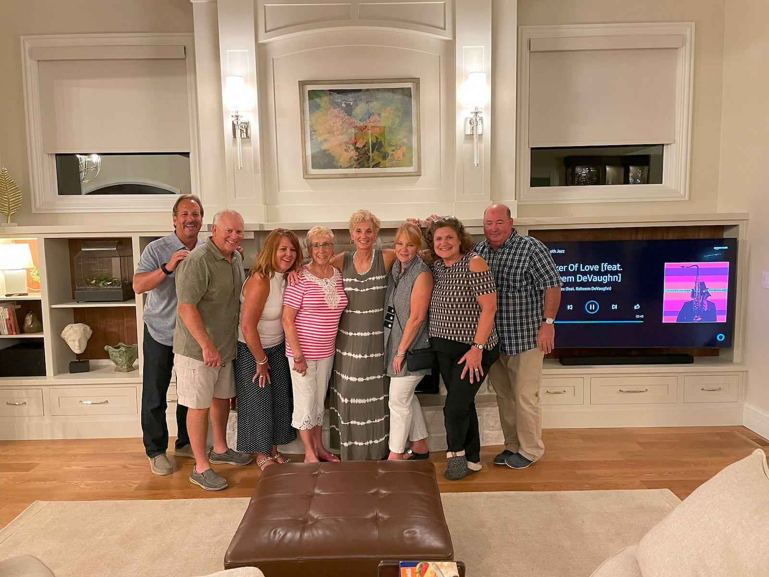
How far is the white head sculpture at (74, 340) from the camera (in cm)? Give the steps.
Edges: (60, 334), (91, 334)
True span ≈ 22.9 cm
Apparent span = 91 - 60 = 31 px
Focal length ≈ 540 px
Depth = focal length × true span / apparent span = 540 × 22.9 / 31 = 398.9 cm
